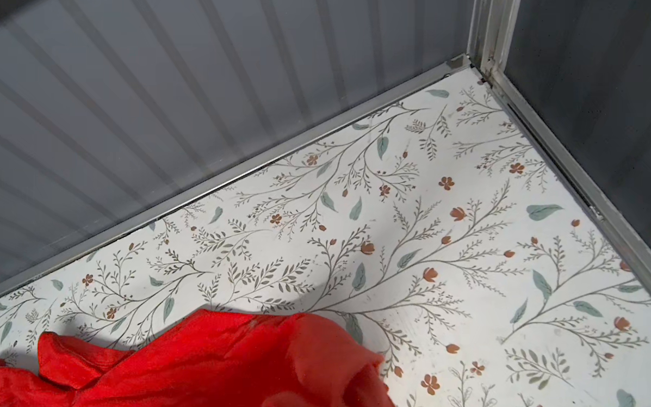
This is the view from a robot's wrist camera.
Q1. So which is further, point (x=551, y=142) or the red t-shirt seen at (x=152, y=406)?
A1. Point (x=551, y=142).

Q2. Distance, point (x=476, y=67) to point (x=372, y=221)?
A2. ~267 mm.

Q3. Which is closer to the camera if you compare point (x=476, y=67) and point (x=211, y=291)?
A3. Point (x=211, y=291).

